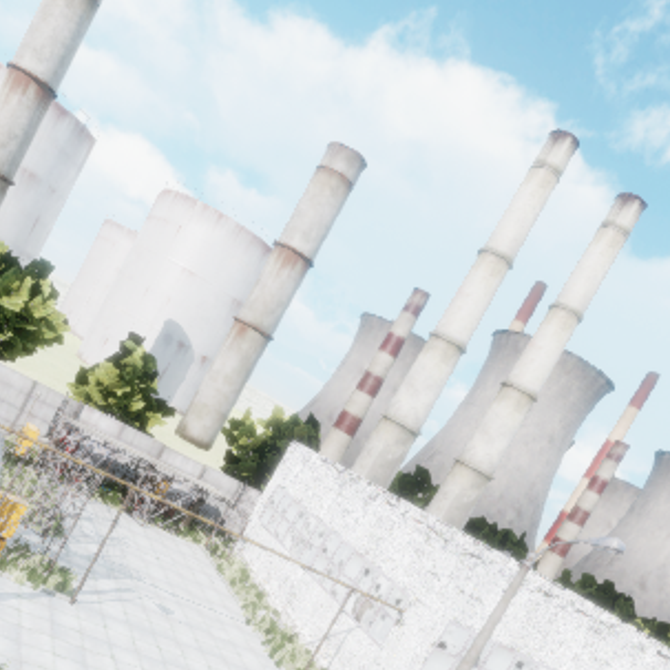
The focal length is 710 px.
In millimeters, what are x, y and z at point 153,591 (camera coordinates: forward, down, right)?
(27074, 10594, -7479)

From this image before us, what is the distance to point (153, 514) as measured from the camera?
39416mm

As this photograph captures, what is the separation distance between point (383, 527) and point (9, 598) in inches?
653

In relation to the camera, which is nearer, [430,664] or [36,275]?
[430,664]

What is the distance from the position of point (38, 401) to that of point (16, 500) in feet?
64.4

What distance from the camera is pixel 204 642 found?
24.6 meters

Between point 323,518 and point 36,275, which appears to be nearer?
point 323,518

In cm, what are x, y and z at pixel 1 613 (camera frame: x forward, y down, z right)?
(1821, 796, -959)

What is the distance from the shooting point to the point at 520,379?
5078 centimetres

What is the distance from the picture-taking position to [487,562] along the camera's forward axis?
26784 millimetres

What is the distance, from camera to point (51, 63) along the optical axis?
81.5 metres

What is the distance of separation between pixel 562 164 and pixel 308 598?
32.6 metres

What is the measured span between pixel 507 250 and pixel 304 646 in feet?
95.6

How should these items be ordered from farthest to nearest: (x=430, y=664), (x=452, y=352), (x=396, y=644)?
(x=452, y=352) > (x=430, y=664) > (x=396, y=644)

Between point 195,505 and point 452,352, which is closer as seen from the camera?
point 195,505

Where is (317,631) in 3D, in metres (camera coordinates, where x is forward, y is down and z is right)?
(30.41, 13.57, -0.79)

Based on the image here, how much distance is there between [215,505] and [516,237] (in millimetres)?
25632

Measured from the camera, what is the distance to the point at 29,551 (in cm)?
2338

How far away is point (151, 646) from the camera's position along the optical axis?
21.6m

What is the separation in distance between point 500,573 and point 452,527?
70.5 ft

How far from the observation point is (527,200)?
162 feet

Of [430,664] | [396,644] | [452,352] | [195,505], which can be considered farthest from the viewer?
[452,352]

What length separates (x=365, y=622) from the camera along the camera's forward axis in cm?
2876
